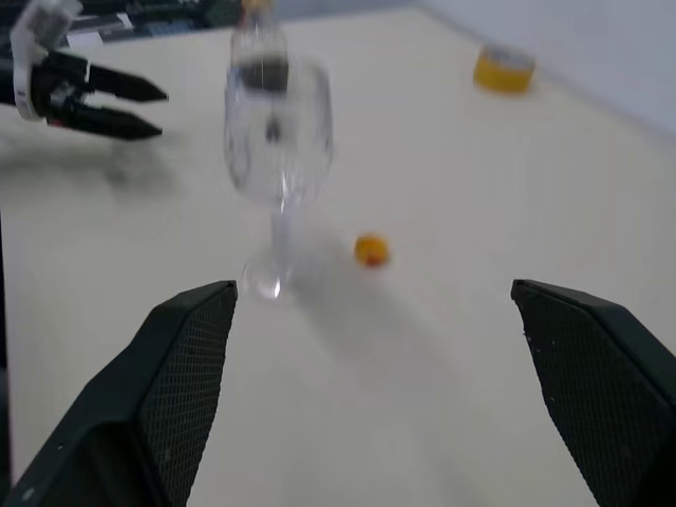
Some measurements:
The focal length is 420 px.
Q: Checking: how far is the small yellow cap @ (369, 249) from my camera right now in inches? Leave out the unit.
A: 14.7
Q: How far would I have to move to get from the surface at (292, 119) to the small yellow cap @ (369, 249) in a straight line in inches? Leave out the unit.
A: 6.5
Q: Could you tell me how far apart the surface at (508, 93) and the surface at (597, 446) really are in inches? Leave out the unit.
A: 26.9
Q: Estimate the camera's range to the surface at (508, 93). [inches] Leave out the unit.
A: 25.5
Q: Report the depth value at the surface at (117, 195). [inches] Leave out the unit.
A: 16.3
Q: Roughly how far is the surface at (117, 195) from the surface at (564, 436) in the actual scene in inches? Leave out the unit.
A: 17.0
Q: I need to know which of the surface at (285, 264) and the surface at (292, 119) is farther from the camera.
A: surface at (285, 264)
